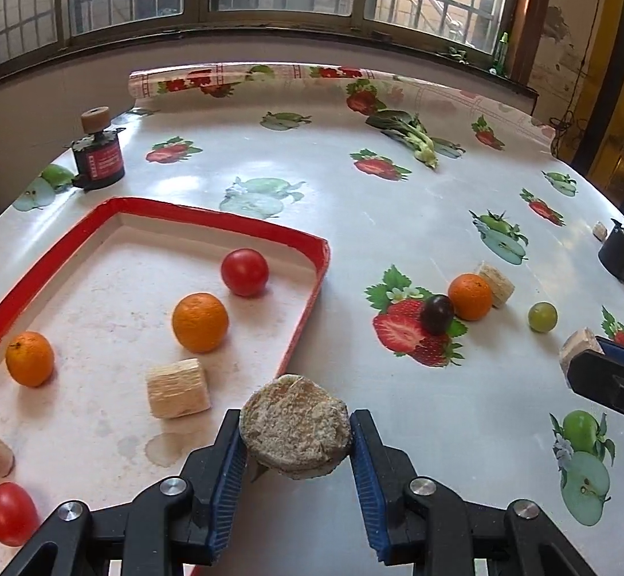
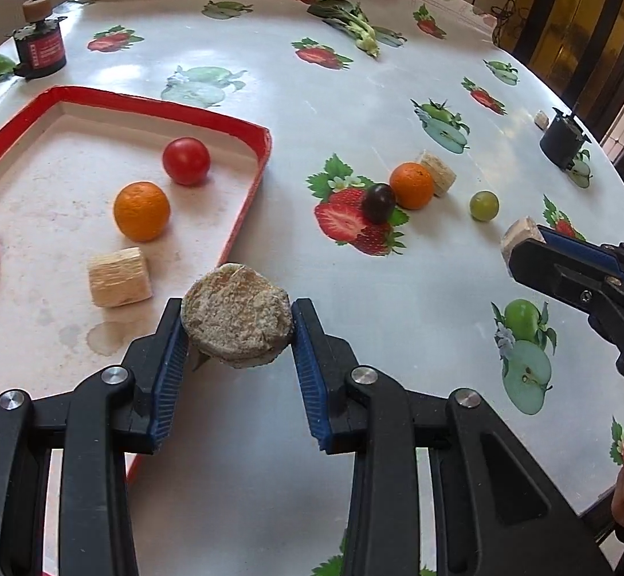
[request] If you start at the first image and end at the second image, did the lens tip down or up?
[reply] down
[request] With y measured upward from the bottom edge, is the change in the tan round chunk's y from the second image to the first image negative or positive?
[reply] negative
